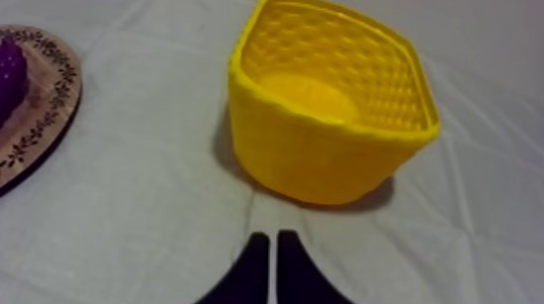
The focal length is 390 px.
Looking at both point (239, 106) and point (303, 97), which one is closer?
point (239, 106)

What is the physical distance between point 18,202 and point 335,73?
37.6 cm

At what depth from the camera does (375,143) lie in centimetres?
26.9

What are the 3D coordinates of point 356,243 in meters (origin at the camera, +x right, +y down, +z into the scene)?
(0.074, 0.080, 0.326)

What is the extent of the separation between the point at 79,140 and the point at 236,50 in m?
0.171

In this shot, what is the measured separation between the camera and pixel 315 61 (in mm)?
462

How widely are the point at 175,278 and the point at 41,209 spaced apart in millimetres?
126

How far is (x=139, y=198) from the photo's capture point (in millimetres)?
304

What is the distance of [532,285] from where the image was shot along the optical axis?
331 mm

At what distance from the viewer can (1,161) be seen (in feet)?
0.911

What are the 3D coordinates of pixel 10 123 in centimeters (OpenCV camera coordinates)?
(-25.6, -2.8, 31.3)

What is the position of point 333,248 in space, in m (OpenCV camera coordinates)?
(0.051, 0.082, 0.317)

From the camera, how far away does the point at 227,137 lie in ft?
1.236

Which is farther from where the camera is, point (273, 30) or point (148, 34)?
point (148, 34)

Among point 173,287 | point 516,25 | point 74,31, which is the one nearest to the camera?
point 173,287

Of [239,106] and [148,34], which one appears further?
[148,34]

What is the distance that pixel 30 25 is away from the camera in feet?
1.425

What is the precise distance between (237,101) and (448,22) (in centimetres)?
49.9

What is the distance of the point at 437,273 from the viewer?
0.320 meters

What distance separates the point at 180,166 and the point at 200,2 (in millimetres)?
332

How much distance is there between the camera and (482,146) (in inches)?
19.01

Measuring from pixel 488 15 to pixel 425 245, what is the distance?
0.477 metres

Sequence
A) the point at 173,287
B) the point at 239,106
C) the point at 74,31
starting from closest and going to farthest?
the point at 173,287 < the point at 239,106 < the point at 74,31
